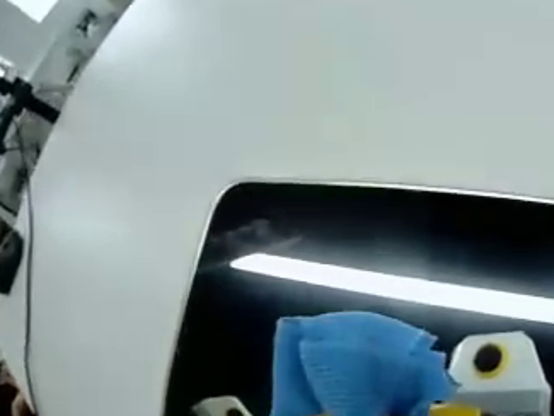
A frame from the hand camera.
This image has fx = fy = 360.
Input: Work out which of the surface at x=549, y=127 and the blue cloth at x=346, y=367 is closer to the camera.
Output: blue cloth at x=346, y=367
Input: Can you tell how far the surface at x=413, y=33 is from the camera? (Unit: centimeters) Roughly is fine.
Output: 19
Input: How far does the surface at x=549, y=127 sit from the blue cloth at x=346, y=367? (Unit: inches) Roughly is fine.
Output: 5
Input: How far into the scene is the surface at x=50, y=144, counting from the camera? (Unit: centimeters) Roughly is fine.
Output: 53
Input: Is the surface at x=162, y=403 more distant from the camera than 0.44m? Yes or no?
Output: no
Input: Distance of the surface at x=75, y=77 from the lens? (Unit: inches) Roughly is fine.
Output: 163
